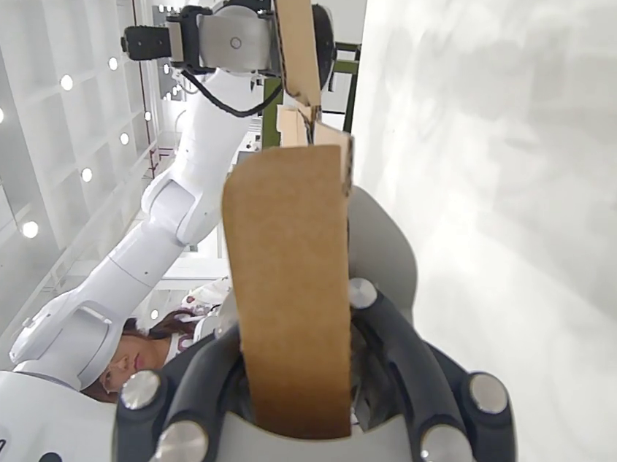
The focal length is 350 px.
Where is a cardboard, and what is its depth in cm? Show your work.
Pixel: (285, 198)
Endpoints: (235, 294), (347, 291)
Span in the image = √((347 − 235)² + (294 − 291)²) = 112 px
True span ≈ 2.4 cm
Distance from the camera = focal length × true span / span in the image = 350 × 2.4 / 112 = 7.5 cm
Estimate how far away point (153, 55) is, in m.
0.229
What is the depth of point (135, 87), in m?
6.263
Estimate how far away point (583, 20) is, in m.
0.189
